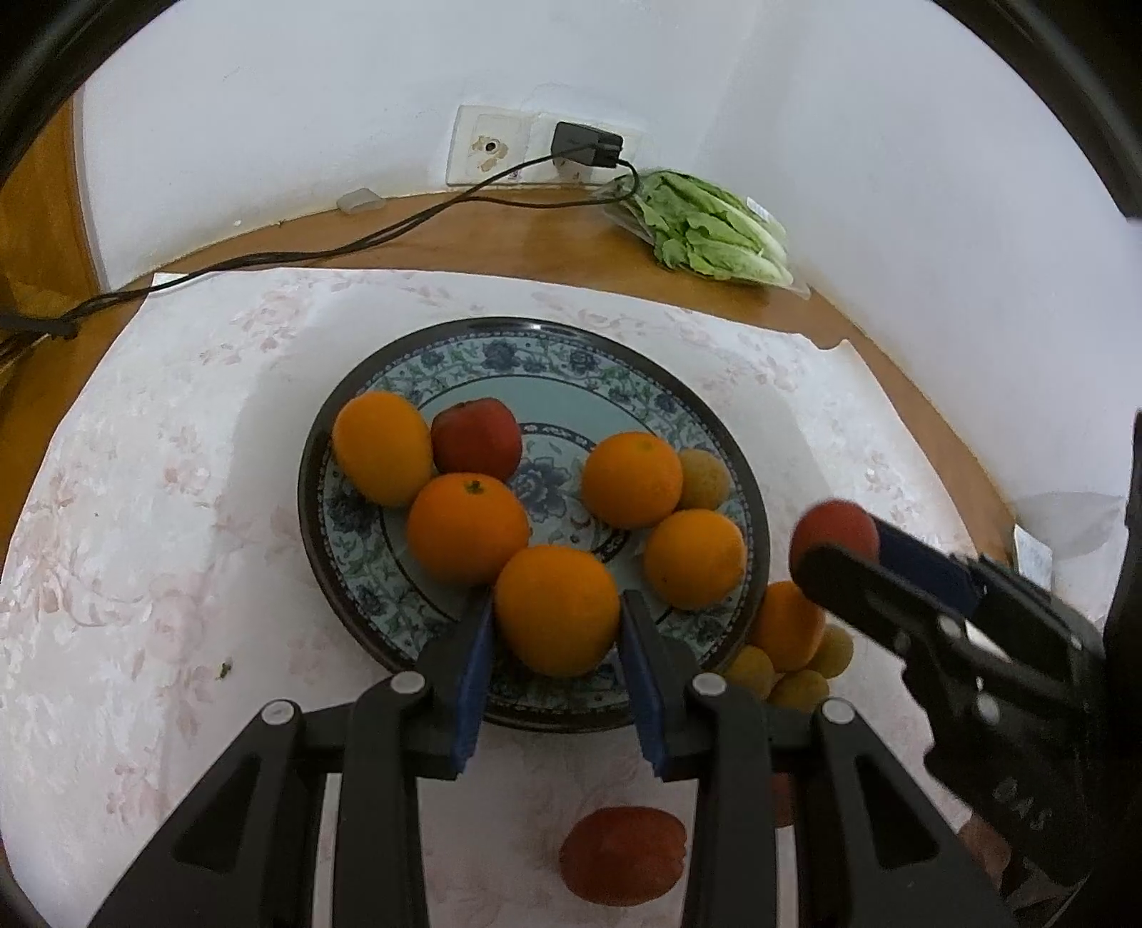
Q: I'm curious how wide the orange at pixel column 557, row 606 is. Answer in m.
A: 0.031
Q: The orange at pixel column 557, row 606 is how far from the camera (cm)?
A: 10.2
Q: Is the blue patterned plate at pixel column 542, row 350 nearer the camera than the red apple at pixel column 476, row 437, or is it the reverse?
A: red apple
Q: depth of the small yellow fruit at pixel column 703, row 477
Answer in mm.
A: 156
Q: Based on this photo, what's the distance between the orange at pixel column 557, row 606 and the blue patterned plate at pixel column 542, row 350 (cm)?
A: 13.7
